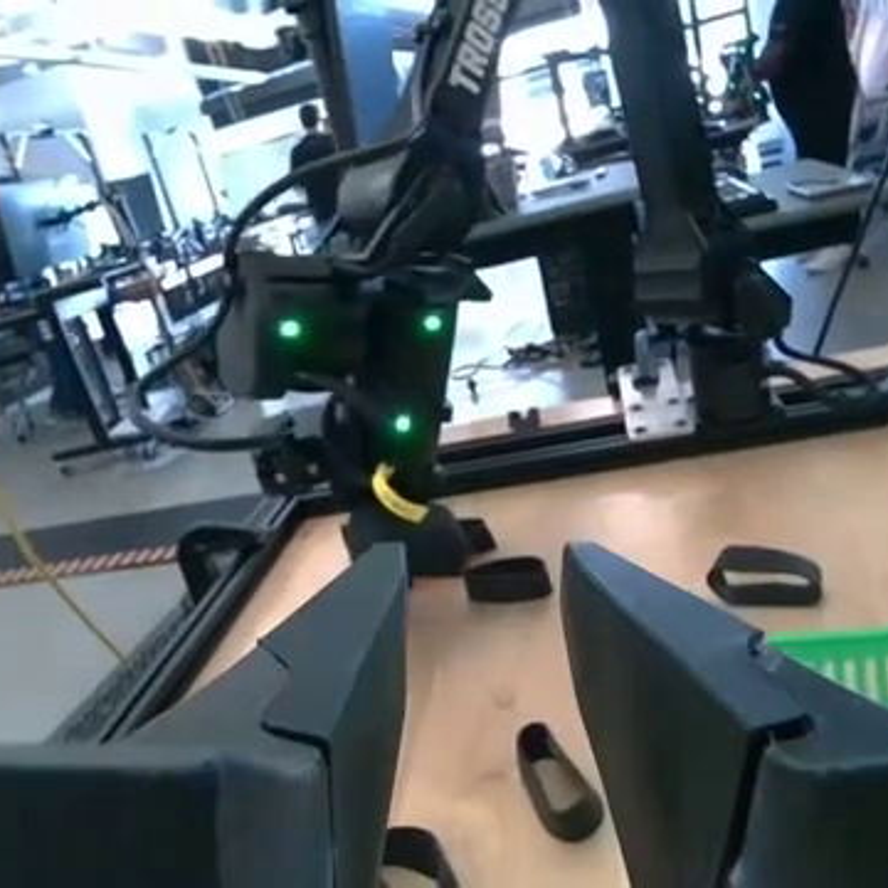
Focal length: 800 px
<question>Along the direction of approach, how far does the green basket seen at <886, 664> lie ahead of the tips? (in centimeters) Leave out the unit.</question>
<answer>15.4</answer>
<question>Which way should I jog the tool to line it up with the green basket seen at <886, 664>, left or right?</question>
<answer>right</answer>
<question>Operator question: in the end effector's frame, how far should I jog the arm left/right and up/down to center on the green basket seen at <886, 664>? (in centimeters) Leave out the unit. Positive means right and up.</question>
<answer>16.3, -12.0</answer>
